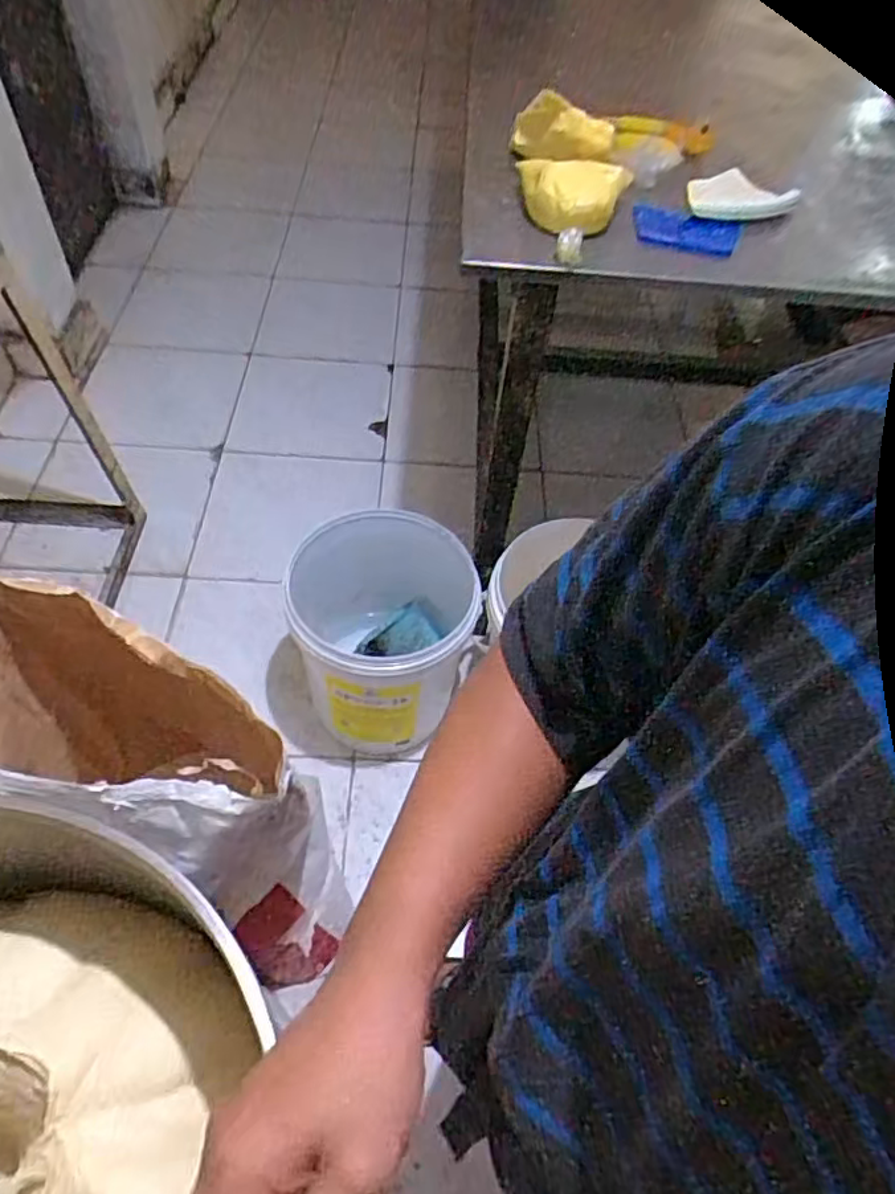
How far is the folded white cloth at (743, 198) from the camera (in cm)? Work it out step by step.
Endpoints: (686, 195), (800, 195)
True size ≈ 14.1 cm
Size in the image = 800 - 686 = 114 px
Focal length ≈ 740 px
Distance from the camera = focal length * true size / size in the image = 740 * 14.1 / 114 = 91.5 cm
